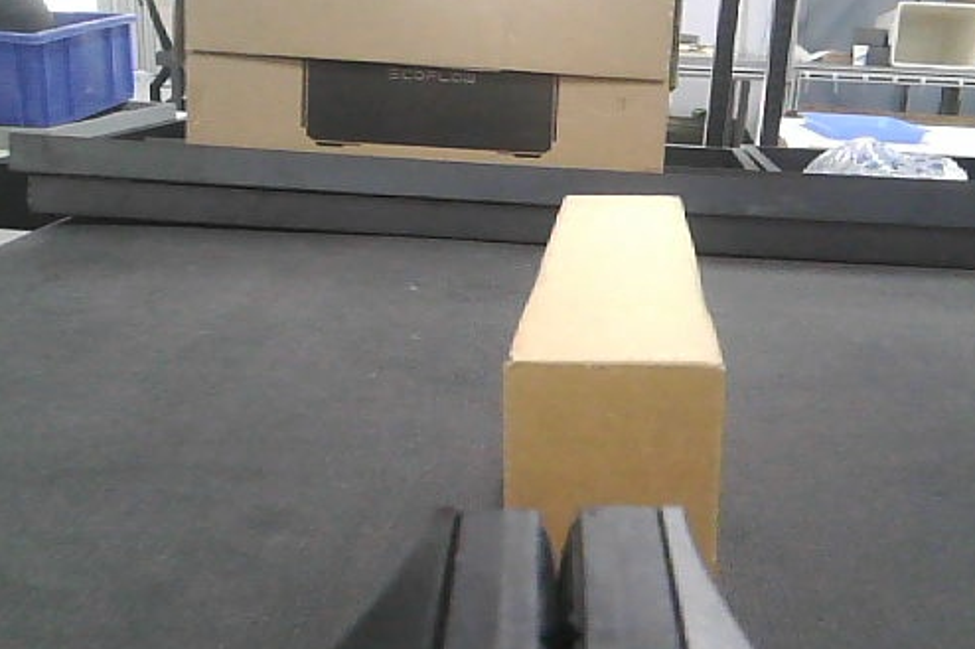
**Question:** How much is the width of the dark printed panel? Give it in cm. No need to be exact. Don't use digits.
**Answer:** Seven centimetres

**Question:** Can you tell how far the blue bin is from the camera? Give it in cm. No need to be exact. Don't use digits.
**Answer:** One hundred forty-seven centimetres

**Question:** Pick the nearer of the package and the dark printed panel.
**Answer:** The package

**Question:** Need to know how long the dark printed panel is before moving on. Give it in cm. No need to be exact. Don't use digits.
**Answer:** Twenty-three centimetres

